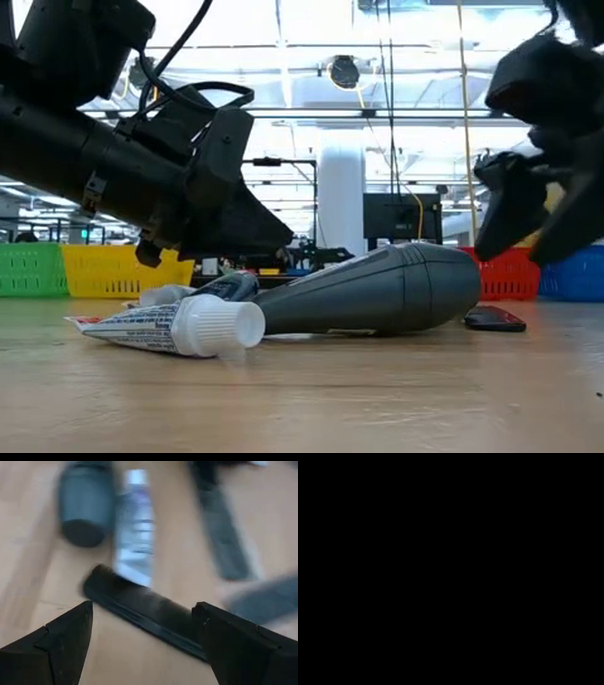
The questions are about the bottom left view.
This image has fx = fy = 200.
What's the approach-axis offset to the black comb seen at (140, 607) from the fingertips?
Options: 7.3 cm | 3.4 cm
3.4 cm
